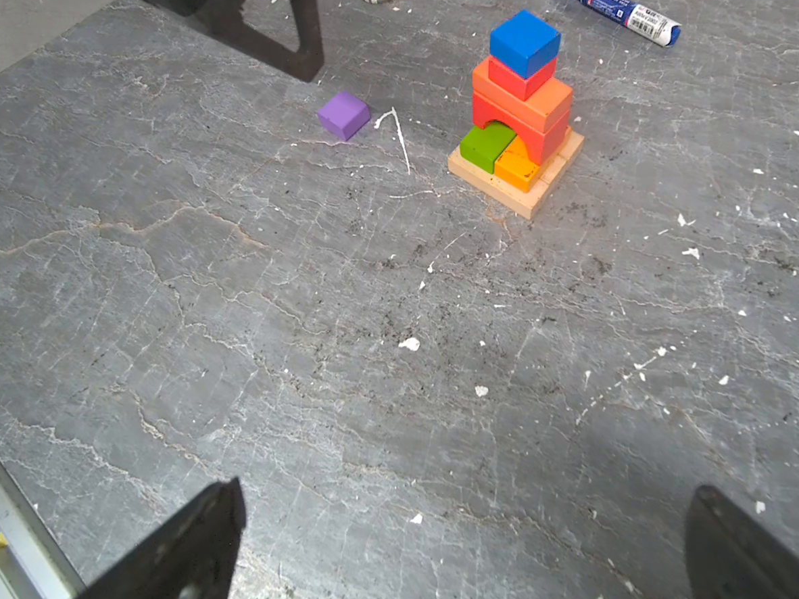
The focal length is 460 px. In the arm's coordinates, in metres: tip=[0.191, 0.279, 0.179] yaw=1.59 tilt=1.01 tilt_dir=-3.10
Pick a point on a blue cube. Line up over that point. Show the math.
Blue cube: pixel (524, 39)
Spot straight below the gripper: (472, 524)
Gap right in the picture ~ 0.037 m
Gap up in the picture ~ 0.225 m
Picture right, in the arm's axes = (cos(yaw), sin(yaw)) = (cos(1.59), sin(1.59)) = (-0.019, 1.000)
Picture up, in the arm's axes = (-sin(yaw), cos(yaw)) = (-1.000, -0.019)
Move = gap right * picture right + gap up * picture up = 0.037 * (-0.019, 1.000) + 0.225 * (-1.000, -0.019) = (-0.226, 0.033) m
New position = tip + move = (0.191, 0.279) + (-0.226, 0.033) = (-0.035, 0.312) m
Length of the move = sqrt((-0.226)**2 + 0.033**2) = 0.228 m
Lined up already (within 0.02 m)? 0.228 >= 0.02, so no
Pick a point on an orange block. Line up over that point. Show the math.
Orange block: pixel (547, 110)
Spot straight below the gripper: (472, 524)
Gap right in the picture ~ 0.052 m
Gap up in the picture ~ 0.202 m
Picture right, in the arm's axes = (cos(yaw), sin(yaw)) = (cos(1.59), sin(1.59)) = (-0.019, 1.000)
Picture up, in the arm's axes = (-sin(yaw), cos(yaw)) = (-1.000, -0.019)
Move = gap right * picture right + gap up * picture up = 0.052 * (-0.019, 1.000) + 0.202 * (-1.000, -0.019) = (-0.203, 0.048) m
New position = tip + move = (0.191, 0.279) + (-0.203, 0.048) = (-0.012, 0.327) m
Length of the move = sqrt((-0.203)**2 + 0.048**2) = 0.209 m
Lined up already (within 0.02 m)? 0.209 >= 0.02, so no
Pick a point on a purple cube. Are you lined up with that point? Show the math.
Purple cube: pixel (344, 113)
Spot straight below the gripper: (472, 524)
Gap right in the picture ~ -0.096 m
Gap up in the picture ~ 0.267 m
Picture right, in the arm's axes = (cos(yaw), sin(yaw)) = (cos(1.59), sin(1.59)) = (-0.019, 1.000)
Picture up, in the arm's axes = (-sin(yaw), cos(yaw)) = (-1.000, -0.019)
Move = gap right * picture right + gap up * picture up = -0.096 * (-0.019, 1.000) + 0.267 * (-1.000, -0.019) = (-0.265, -0.101) m
New position = tip + move = (0.191, 0.279) + (-0.265, -0.101) = (-0.074, 0.178) m
Length of the move = sqrt((-0.265)**2 + (-0.101)**2) = 0.284 m
Lined up (within 0.02 m)? 0.284 >= 0.02, so no
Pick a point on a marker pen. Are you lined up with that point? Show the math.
Marker pen: pixel (641, 19)
Spot straight below the gripper: (472, 524)
Gap right in the picture ~ 0.159 m
Gap up in the picture ~ 0.360 m
Picture right, in the arm's axes = (cos(yaw), sin(yaw)) = (cos(1.59), sin(1.59)) = (-0.019, 1.000)
Picture up, in the arm's axes = (-sin(yaw), cos(yaw)) = (-1.000, -0.019)
Move = gap right * picture right + gap up * picture up = 0.159 * (-0.019, 1.000) + 0.360 * (-1.000, -0.019) = (-0.363, 0.152) m
New position = tip + move = (0.191, 0.279) + (-0.363, 0.152) = (-0.172, 0.431) m
Length of the move = sqrt((-0.363)**2 + 0.152**2) = 0.394 m
Lined up (within 0.02 m)? 0.394 >= 0.02, so no
